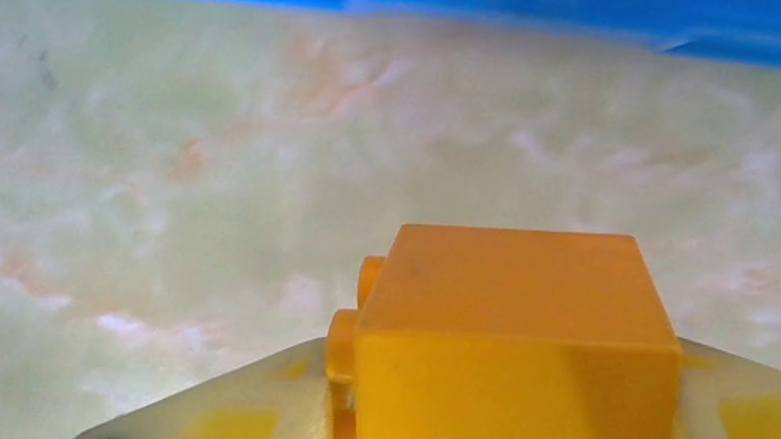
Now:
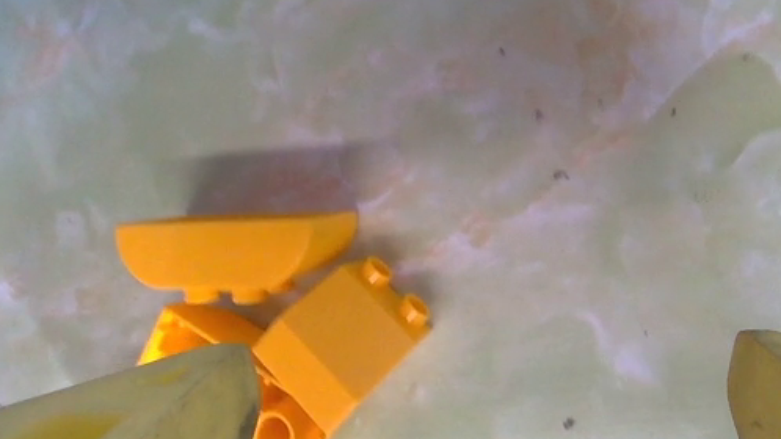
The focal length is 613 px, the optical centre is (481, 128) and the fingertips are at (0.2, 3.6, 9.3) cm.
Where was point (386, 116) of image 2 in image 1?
[685, 298]
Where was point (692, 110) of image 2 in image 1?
out of view
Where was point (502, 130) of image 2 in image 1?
[778, 344]
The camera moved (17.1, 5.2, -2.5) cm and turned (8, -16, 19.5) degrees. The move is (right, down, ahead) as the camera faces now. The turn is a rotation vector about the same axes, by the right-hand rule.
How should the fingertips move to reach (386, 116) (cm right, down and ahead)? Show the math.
Same point in image 1: (685, 298)
Lens distortion: small
Without the rotation = (685, 298) rotated by (-8, 16, -19.5) degrees = (989, 301)
Shift in x = 989 - 386 = 603 px
Pixels from centre = 989 - 481 = 508 px
Depth = (focal length · move right - pixels from centre · move ahead) / shift = (613 · 17.1 - 508 · (-2.5)) / 603 = (10482.3 - (-1270)) / 603 = 11752.3 / 603 = 19.5 cm
Right of the camera = (x - centre x) · depth / focal length = (386 - 481) · 19.5 / 613 = -3.0 cm
Down from the camera = (y - centre y) · depth / focal length = (116 - 128) · 19.5 / 613 = -0.4 cm
From the fingertips = (right, down, depth) - fingertips = (-3.0, -0.4, 19.5) - (0.2, 3.6, 9.3) = (-3.2, -4.0, 10.2) cm
Between the fingers? no
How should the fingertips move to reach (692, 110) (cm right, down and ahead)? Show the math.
Same point in image 1: out of view, so can't triangulate
Depth by eye ≈ 17.4 cm
Right of the camera = (x - centre x) · depth / focal length = (692 - 481) · 17.4 / 613 = 6.0 cm
Down from the camera = (y - centre y) · depth / focal length = (110 - 128) · 17.4 / 613 = -0.5 cm
From the fingertips = (right, down, depth) - fingertips = (6.0, -0.5, 17.4) - (0.2, 3.6, 9.3) = (5.8, -4.1, 8.1) cm
Between the fingers? no
